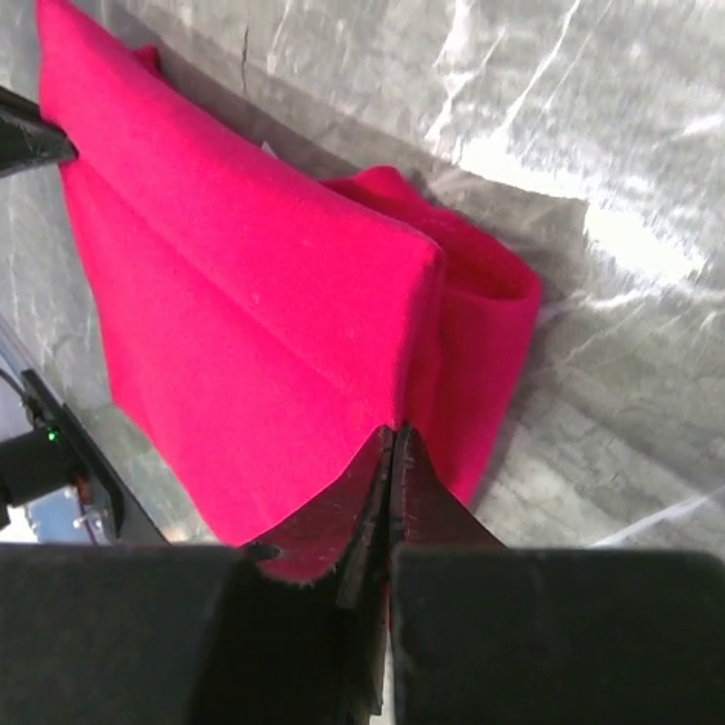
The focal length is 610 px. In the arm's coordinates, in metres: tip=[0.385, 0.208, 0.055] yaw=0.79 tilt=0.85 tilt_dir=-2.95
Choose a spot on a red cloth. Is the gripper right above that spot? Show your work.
Red cloth: at (288, 314)
Spot straight below the gripper: (458, 408)
Gap right in the image ≈ -0.054 m
Gap up in the image ≈ 0.017 m
Image right, in the arm's axes = (cos(yaw), sin(yaw)) = (cos(0.79), sin(0.79)) = (0.704, 0.710)
Image up, in the arm's axes = (-sin(yaw), cos(yaw)) = (-0.710, 0.704)
Move = gap right · image right + gap up · image up = -0.054 · (0.704, 0.710) + 0.017 · (-0.710, 0.704) = (-0.050, -0.026) m
New position = tip + move = (0.385, 0.208) + (-0.050, -0.026) = (0.335, 0.182) m
Length of the move = √((-0.050)² + (-0.026)²) = 0.056 m
Lined up (within 0.02 m)? 0.056 ≥ 0.02, so no
